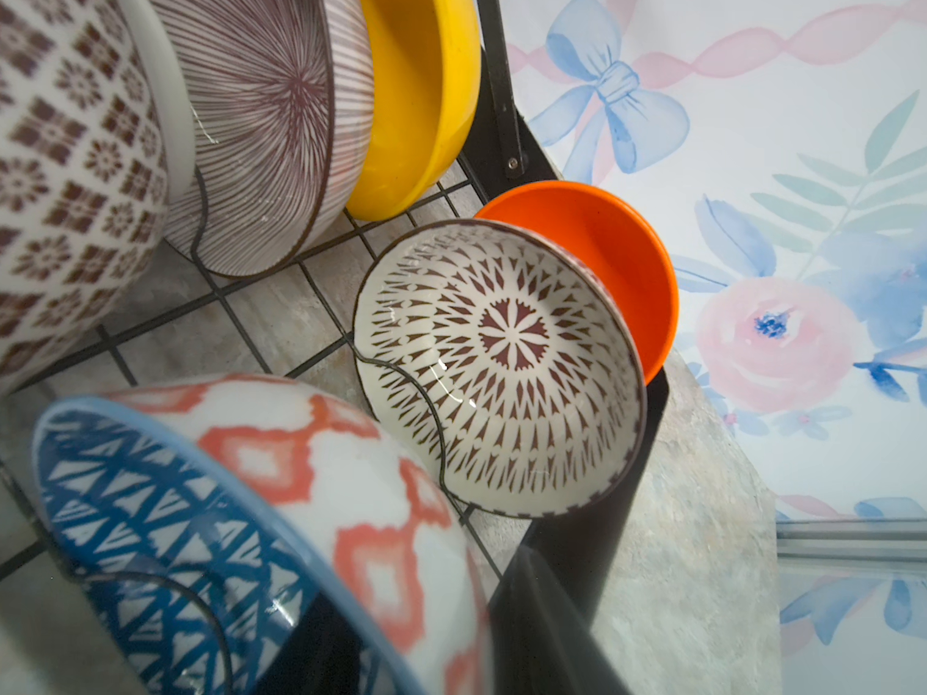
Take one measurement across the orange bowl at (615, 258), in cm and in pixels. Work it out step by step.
Physical size ≈ 9.4 cm
Edge pixels: (525, 184), (675, 330)
Size in the image = sqrt((675 - 525)^2 + (330 - 184)^2) = 209 px
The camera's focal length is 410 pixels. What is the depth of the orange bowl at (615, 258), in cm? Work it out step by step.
Distance = focal length * physical size / size in the image = 410 * 9.4 / 209 = 18.4 cm
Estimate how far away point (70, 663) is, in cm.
11.6
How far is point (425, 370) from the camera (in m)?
0.197
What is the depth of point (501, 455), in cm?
18.7
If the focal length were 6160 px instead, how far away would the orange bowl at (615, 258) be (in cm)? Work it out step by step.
Distance = focal length * physical size / size in the image = 6160 * 9.4 / 209 = 277.1 cm
